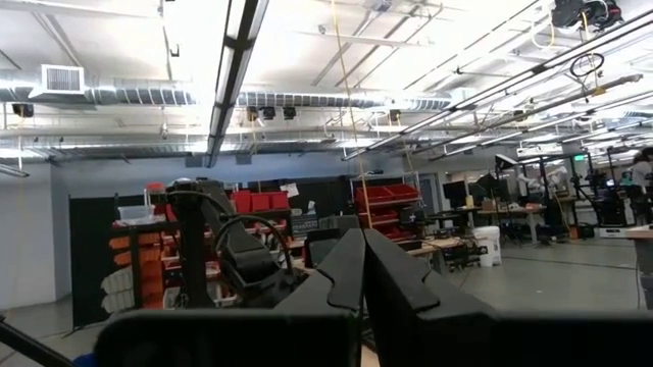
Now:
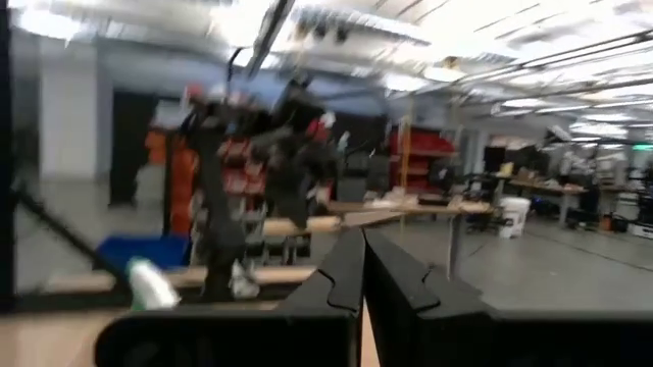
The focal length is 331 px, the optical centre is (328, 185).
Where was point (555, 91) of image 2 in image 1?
[490, 124]
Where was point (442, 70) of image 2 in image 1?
[387, 126]
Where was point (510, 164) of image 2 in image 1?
[471, 196]
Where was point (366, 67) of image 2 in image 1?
[318, 136]
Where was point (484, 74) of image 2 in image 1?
[425, 122]
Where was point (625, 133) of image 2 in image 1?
[561, 148]
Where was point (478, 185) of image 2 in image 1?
[449, 222]
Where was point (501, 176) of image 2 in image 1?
[467, 209]
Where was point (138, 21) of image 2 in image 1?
[92, 133]
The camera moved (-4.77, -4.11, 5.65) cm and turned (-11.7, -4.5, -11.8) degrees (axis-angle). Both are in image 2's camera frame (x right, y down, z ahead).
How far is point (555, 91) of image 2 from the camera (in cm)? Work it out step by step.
Match in image 1: (490, 124)
Lens distortion: small
Without the rotation = (490, 124) rotated by (11.7, 4.5, 11.8) degrees = (551, 88)
Shift in x = 551 − 555 = -4 px, too small to triangulate
Estimated depth ≈ 520.9 cm
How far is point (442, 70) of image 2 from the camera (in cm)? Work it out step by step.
Match in image 1: (387, 126)
Lens distortion: small
Without the rotation = (387, 126) rotated by (11.7, 4.5, 11.8) degrees = (437, 69)
Shift in x = 437 − 442 = -5 px, too small to triangulate
Estimated depth ≈ 510.9 cm
